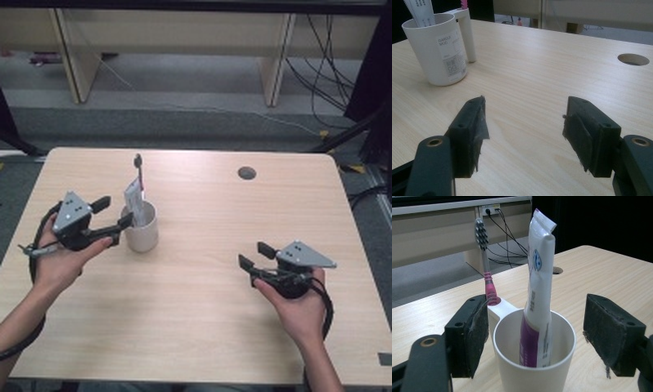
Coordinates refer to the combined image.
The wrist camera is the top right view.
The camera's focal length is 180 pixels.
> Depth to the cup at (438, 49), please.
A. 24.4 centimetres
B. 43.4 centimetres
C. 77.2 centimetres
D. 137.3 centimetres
A
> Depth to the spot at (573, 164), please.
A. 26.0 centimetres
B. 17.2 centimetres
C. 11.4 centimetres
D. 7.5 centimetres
B
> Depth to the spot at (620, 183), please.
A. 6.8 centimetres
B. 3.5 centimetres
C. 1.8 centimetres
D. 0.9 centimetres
A
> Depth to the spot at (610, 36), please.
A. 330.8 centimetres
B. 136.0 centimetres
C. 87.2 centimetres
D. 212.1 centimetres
D
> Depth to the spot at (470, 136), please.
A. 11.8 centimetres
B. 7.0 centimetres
B
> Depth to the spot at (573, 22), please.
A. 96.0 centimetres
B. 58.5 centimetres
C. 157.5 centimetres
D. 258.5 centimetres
C
